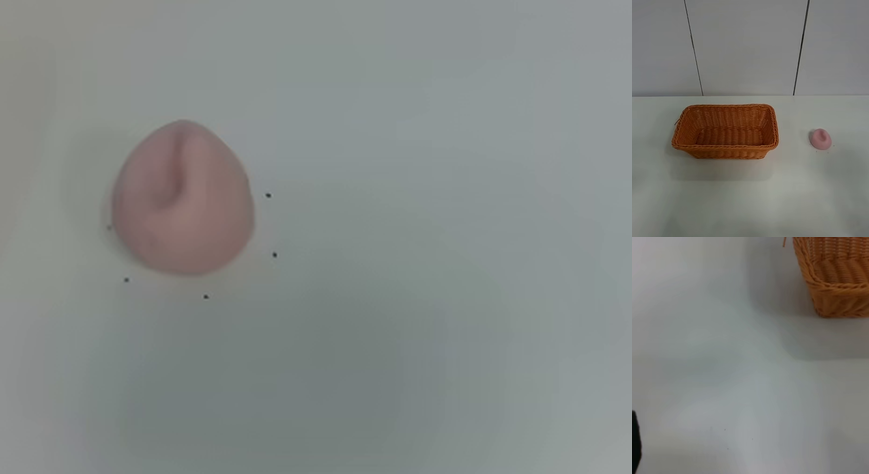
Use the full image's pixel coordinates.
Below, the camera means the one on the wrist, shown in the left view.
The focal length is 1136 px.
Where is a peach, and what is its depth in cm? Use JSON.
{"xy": [183, 198], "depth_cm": 47.8}
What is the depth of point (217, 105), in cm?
57.1
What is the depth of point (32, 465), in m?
0.43
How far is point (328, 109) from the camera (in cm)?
57.4
